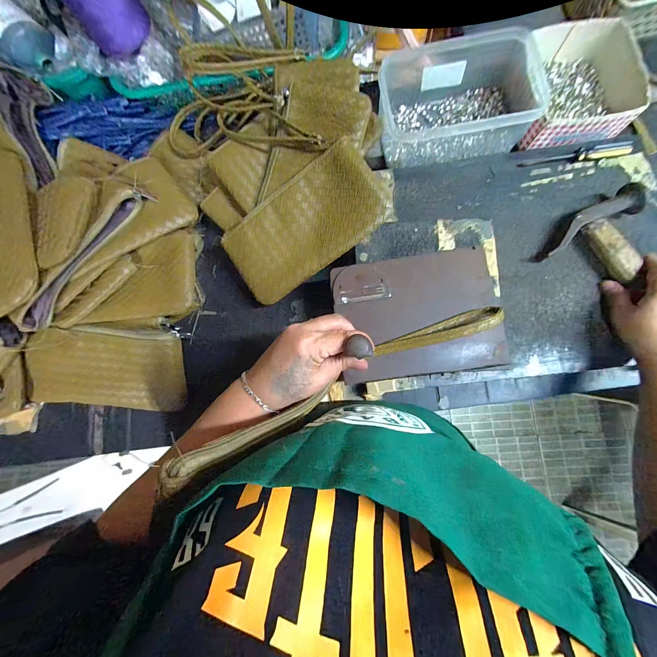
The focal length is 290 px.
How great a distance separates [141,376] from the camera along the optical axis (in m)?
0.355

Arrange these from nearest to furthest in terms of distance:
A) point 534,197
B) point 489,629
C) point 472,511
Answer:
point 489,629
point 472,511
point 534,197

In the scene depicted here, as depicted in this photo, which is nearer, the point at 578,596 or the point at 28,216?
the point at 578,596

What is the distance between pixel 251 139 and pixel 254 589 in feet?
1.493

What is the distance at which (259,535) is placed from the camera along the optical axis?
0.142 m

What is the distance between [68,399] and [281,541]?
0.397 metres

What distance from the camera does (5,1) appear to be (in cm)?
37.4

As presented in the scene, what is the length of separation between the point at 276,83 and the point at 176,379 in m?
0.403

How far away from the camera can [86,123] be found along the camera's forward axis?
388 mm

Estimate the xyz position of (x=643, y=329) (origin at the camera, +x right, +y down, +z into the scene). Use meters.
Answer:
(0.338, 0.001, 0.308)

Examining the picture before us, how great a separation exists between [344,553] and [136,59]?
24.55 inches

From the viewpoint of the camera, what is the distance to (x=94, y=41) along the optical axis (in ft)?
1.278

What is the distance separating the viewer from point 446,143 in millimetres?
420

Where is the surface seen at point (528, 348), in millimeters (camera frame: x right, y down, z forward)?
(247, 25, 355)

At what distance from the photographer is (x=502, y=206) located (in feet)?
1.275

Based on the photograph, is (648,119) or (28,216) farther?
(648,119)

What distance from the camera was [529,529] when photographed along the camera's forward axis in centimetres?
16.1

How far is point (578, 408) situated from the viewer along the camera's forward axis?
41.31 inches

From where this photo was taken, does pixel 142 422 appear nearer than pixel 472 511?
No

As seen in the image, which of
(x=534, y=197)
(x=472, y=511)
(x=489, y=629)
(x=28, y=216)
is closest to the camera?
(x=489, y=629)

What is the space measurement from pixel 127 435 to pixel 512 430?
1198mm

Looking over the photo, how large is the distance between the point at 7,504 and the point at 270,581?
903 millimetres

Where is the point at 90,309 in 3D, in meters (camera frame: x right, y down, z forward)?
(-0.281, -0.022, 0.338)
